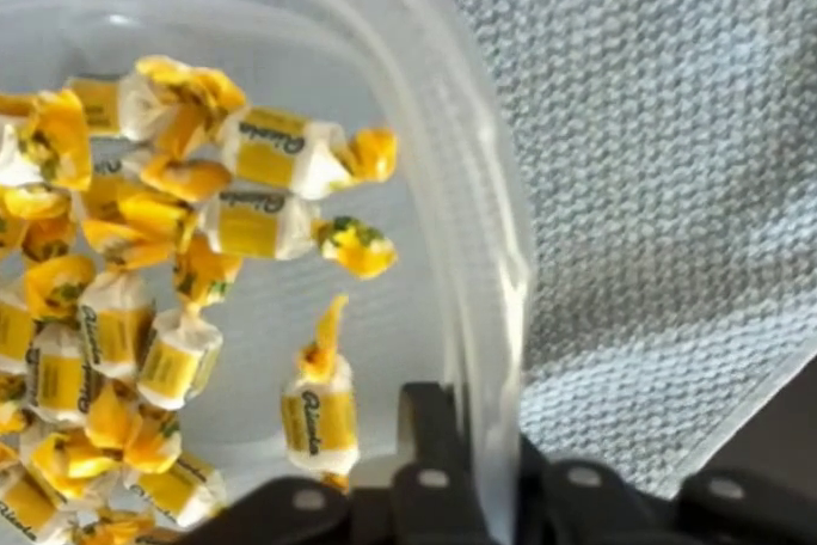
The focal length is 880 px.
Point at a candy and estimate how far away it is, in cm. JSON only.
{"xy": [288, 152], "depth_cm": 17.9}
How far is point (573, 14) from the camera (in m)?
0.228
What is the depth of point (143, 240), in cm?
19.1
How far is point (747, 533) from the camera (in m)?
0.116
